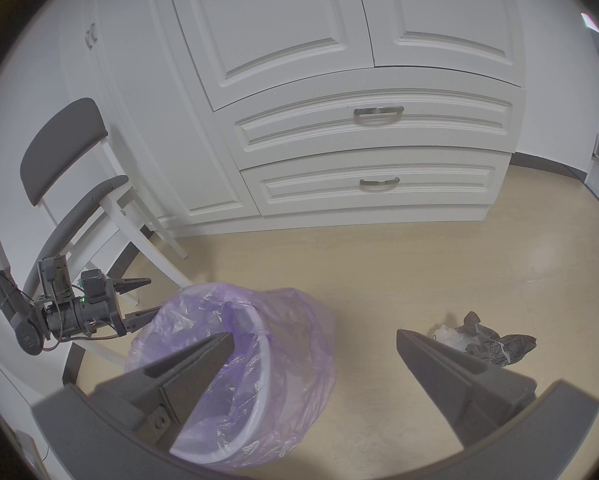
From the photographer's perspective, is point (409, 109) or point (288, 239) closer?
point (409, 109)

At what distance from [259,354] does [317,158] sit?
17.45 inches

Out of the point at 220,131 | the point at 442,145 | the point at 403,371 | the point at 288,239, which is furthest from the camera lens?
the point at 288,239

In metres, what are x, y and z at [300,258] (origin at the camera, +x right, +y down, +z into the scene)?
(0.003, 0.059, 0.556)

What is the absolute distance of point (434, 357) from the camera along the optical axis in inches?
2.05

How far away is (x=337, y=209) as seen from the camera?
21.99 inches

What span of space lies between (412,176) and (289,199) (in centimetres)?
36.9

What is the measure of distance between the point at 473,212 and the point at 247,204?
0.78 m

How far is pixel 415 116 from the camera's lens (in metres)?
0.30

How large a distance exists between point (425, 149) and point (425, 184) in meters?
0.10

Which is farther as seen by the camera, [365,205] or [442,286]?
[365,205]

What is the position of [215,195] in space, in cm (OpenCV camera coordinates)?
(-30.5, -16.0, 60.7)

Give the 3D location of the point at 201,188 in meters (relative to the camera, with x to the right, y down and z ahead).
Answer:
(-0.357, -0.186, 0.593)

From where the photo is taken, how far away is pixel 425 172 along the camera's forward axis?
1.286 feet

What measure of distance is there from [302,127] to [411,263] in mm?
451

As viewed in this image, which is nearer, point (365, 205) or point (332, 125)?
point (332, 125)

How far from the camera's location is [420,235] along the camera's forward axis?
1.596ft

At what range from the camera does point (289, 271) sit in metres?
0.53

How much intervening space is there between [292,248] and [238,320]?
40.0cm

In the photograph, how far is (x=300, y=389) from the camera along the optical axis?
0.16 metres

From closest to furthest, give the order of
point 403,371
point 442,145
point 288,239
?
point 403,371, point 442,145, point 288,239

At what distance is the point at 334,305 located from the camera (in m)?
0.42

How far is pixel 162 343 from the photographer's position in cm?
21.1
